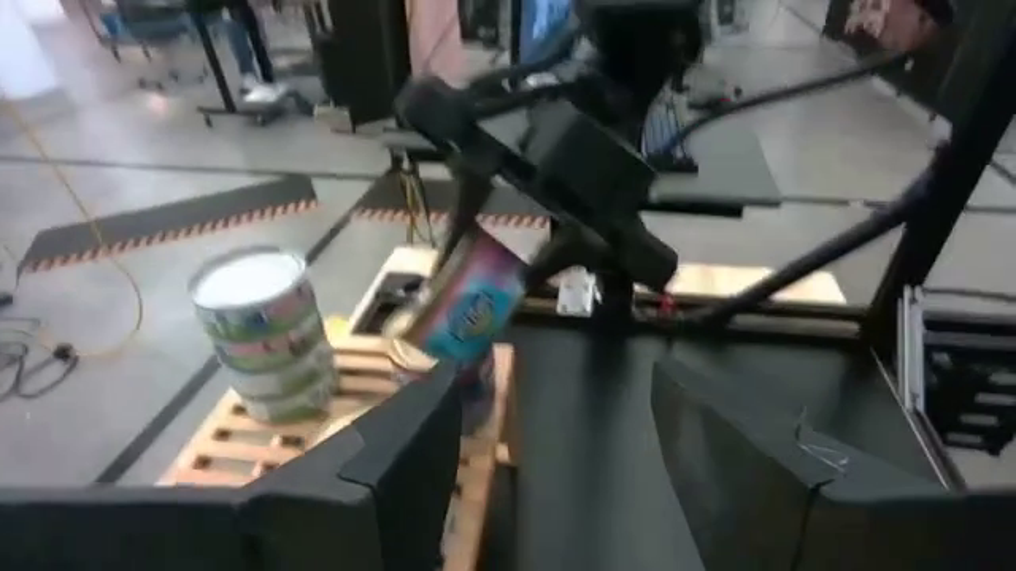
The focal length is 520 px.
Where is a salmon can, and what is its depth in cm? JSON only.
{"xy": [251, 292], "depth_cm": 38.0}
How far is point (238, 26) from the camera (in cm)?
448.4
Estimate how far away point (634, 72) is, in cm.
28.7
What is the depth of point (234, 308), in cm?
36.4
